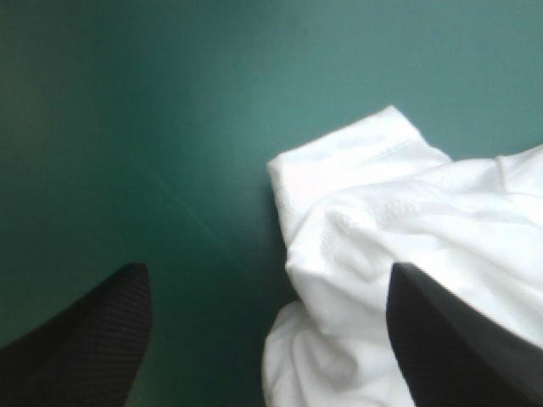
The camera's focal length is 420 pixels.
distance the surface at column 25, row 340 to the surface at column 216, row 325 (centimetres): 13.9
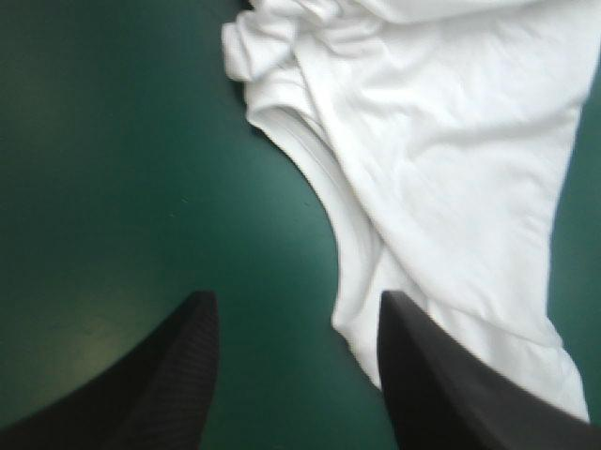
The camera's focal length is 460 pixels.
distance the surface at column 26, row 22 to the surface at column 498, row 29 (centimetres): 35.0
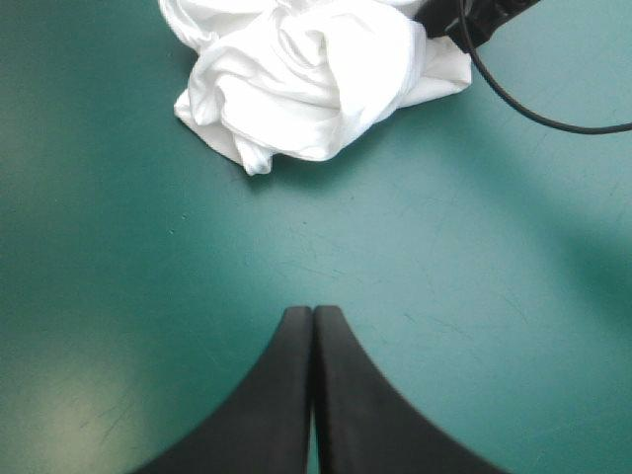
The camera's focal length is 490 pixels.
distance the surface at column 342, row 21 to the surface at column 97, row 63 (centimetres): 19.1
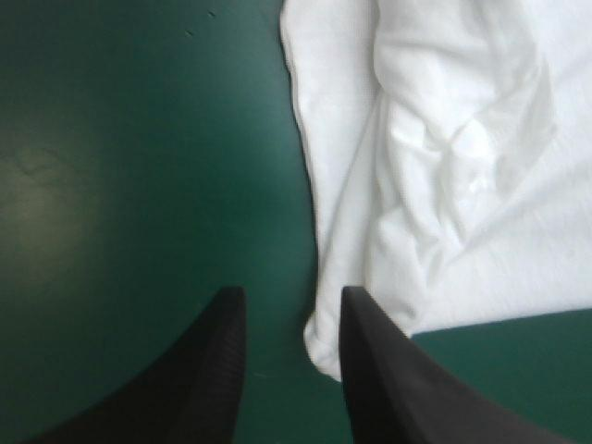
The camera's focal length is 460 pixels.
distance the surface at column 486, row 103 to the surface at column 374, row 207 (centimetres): 7.6
